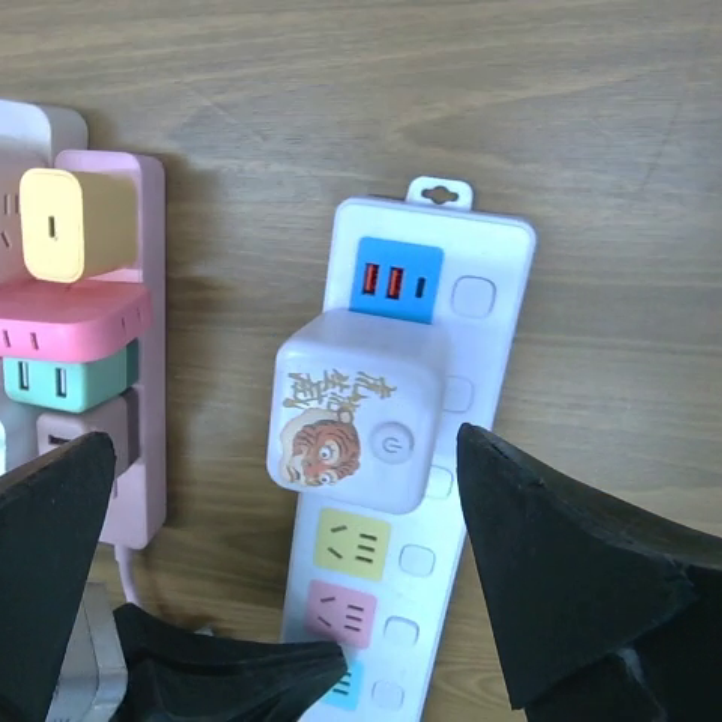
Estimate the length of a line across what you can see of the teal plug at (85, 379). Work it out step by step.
Real size ~ 5.5 cm
Opposite edges: (5, 390), (137, 372)
Apparent size = sqrt((137 - 5)**2 + (390 - 372)**2) = 133 px
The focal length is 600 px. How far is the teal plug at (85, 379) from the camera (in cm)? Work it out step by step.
Distance from the camera = focal length * real size / apparent size = 600 * 5.5 / 133 = 24.8 cm
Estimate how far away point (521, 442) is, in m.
0.276
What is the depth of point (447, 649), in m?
0.319
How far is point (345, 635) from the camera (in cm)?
29.5
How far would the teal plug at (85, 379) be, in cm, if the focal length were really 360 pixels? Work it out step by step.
Distance from the camera = focal length * real size / apparent size = 360 * 5.5 / 133 = 14.9 cm
